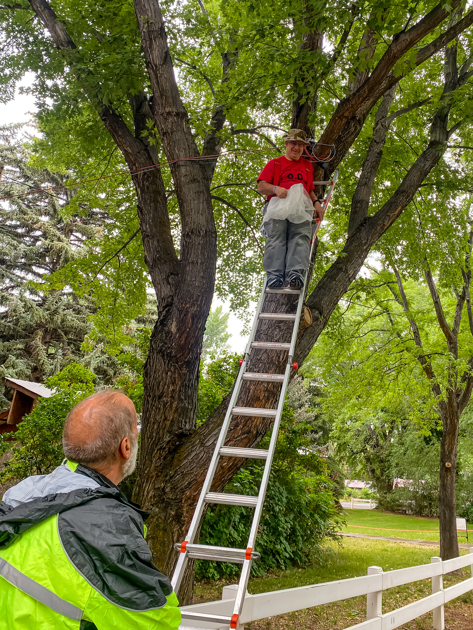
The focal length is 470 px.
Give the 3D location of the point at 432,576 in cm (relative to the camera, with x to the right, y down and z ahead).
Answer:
(252, 335, 609)

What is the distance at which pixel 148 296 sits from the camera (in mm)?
24875

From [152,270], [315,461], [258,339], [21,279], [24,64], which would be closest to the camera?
[258,339]

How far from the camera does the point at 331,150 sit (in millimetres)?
4996

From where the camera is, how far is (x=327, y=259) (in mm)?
8414

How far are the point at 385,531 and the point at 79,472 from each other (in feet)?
64.6

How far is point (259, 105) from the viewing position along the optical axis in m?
6.77

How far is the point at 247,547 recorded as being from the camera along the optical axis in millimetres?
2727

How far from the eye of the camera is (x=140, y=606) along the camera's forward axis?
132 cm

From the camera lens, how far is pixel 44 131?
7.27 m

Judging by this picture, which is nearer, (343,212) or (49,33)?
(49,33)

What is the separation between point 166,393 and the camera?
4.48 meters

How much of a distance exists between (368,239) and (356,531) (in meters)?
16.5

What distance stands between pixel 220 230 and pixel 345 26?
497 centimetres

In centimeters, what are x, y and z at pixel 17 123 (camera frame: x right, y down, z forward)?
(-1102, -964, 2392)

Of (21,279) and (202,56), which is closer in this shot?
(202,56)

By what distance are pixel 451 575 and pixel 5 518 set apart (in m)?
11.2

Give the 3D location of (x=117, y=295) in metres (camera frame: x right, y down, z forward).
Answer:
(-2.10, -0.35, 8.34)

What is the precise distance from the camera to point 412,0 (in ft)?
13.5

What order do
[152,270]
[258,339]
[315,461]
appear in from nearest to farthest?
[258,339] < [152,270] < [315,461]

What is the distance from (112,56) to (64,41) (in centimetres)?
77

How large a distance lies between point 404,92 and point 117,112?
5.31 metres

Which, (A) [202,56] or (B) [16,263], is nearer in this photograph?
(A) [202,56]
